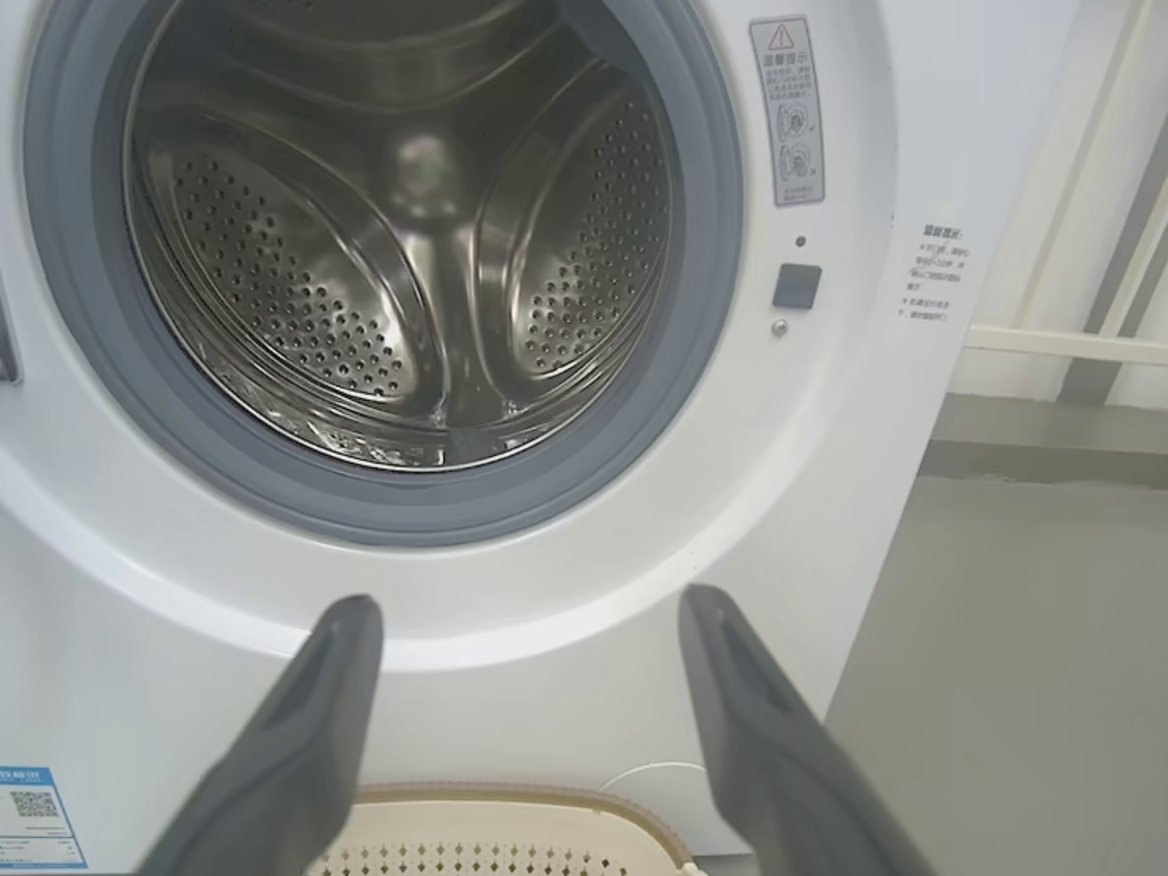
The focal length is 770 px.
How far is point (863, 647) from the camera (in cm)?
91.6
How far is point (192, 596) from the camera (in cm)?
45.0
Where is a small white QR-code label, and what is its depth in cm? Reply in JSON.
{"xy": [10, 799], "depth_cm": 49.8}
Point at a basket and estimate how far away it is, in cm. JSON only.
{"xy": [492, 857], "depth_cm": 52.6}
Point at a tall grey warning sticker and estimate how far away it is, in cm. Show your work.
Location: (785, 55)
Edges: (778, 19), (806, 202)
Span in pixels = sqrt((806 - 778)^2 + (202 - 19)^2) = 185 px
True span: about 8.1 cm
Depth = focal length * true span / span in pixels = 770 * 8.1 / 185 = 33.7 cm
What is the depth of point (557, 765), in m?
0.54
